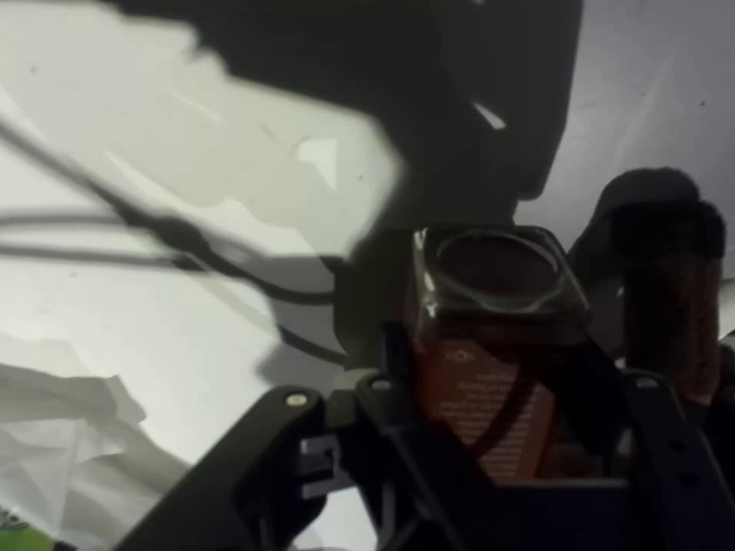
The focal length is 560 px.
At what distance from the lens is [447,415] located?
0.150m

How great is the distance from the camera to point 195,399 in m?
0.239

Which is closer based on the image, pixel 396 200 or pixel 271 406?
pixel 271 406

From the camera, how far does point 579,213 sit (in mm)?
186

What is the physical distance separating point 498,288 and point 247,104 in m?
0.088

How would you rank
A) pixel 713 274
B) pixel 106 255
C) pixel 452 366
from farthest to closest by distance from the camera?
pixel 106 255 → pixel 713 274 → pixel 452 366

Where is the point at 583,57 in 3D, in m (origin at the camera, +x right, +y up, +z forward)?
(0.060, 0.061, 0.156)

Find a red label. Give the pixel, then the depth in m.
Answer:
(478, 406), 0.149 m

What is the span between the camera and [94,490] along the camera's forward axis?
0.233m

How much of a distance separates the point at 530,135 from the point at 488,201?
25mm

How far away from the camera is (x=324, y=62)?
0.156 metres

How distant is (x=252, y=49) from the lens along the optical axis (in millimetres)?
154

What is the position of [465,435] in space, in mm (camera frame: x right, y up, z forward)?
(27, -44, 154)

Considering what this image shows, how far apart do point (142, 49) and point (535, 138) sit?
115 mm

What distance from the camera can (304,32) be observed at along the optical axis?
151 millimetres

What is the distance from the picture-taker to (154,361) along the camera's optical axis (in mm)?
225

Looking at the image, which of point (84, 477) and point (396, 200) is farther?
point (84, 477)

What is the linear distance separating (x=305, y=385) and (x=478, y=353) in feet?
0.364
